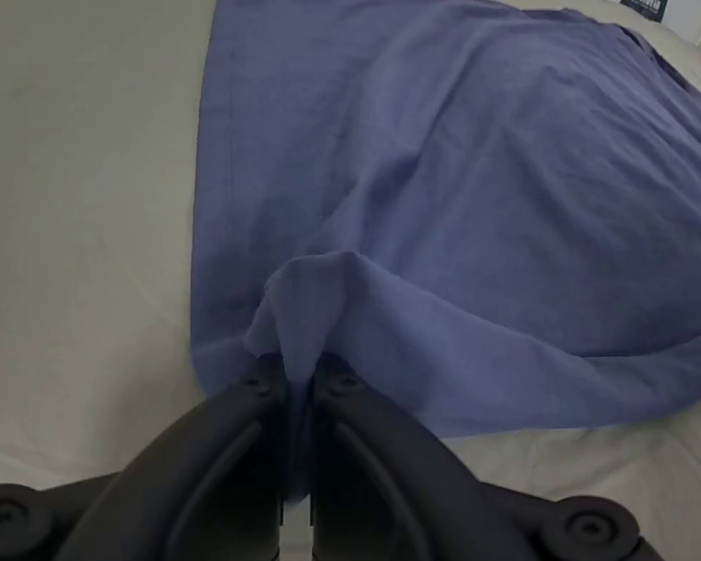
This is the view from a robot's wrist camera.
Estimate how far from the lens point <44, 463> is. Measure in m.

Estimated at 0.114 m.

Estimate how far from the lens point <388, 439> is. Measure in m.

Estimated at 0.080 m.

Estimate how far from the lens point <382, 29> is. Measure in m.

Estimated at 0.307 m.

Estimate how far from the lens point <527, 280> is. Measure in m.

Estimated at 0.214 m.

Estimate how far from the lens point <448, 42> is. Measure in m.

Estimated at 0.311 m.

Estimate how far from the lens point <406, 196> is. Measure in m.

Estimated at 0.218 m.

